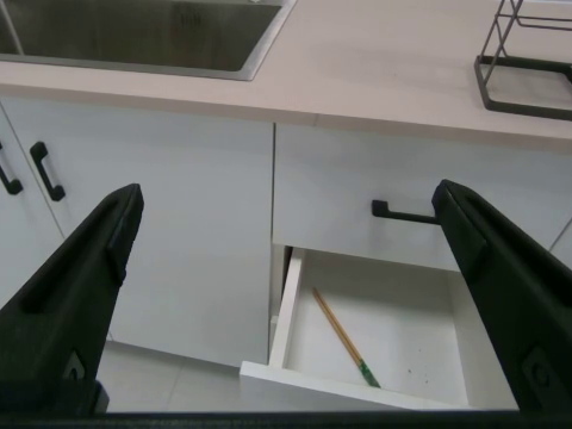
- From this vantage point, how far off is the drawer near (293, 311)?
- 580 millimeters
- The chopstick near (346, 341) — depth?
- 677 millimeters
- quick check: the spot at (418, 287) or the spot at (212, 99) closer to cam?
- the spot at (212, 99)
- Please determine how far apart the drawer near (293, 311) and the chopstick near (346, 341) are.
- 154 millimeters
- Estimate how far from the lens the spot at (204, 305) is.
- 736 millimeters
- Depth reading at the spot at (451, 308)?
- 738 millimeters
